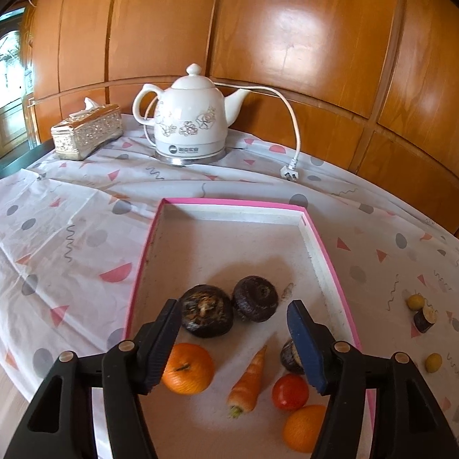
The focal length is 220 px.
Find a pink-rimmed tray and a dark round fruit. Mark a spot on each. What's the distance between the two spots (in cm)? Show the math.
Pink-rimmed tray: at (218, 243), depth ≈ 24.9 cm
Dark round fruit: at (206, 306), depth ≈ 16.3 cm
Offset across the image ≈ 5.0 cm
Depth offset = 24.9 - 16.3 = 8.6 cm
Total distance = √(offset across the image² + depth offset²) = √(5.0² + 8.6²) = 9.9 cm
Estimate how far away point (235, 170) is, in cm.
34.5
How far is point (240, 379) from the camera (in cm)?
14.0
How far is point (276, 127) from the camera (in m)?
0.425
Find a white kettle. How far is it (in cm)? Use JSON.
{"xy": [191, 121], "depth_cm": 32.5}
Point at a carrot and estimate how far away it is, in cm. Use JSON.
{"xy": [242, 400], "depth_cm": 12.1}
